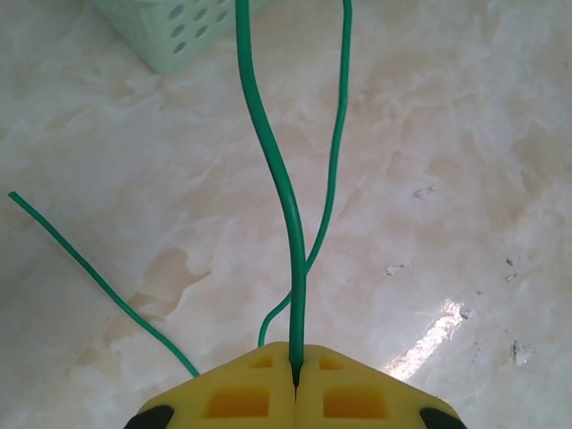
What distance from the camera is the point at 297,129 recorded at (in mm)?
237

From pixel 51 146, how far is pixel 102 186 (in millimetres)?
34

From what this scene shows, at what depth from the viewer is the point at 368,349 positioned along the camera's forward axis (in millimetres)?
222

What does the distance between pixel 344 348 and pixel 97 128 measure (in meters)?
0.183

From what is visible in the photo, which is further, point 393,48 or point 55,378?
point 393,48

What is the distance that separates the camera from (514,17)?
0.277 meters

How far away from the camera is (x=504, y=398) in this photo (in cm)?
23.0

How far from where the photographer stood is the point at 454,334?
0.232 meters

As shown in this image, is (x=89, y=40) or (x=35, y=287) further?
(x=89, y=40)

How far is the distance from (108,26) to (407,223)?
20.9cm

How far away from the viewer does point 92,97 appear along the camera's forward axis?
0.221 metres

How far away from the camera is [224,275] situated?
0.710ft

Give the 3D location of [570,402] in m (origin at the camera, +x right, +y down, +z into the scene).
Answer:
(0.175, 0.116, 0.236)

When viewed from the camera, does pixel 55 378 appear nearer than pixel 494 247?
Yes

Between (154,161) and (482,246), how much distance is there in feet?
0.666

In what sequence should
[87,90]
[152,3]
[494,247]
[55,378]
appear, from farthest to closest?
1. [494,247]
2. [87,90]
3. [55,378]
4. [152,3]

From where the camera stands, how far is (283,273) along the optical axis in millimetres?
222

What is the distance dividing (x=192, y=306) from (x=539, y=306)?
0.695 feet

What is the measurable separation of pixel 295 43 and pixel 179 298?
16.6 cm

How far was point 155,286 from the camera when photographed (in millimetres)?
210

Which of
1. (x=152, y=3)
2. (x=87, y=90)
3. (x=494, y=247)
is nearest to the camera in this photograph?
(x=152, y=3)

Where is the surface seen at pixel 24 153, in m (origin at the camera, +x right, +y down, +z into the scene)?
(-0.138, -0.032, 0.210)

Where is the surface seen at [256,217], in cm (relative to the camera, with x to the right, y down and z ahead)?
(-1.7, 0.1, 22.4)
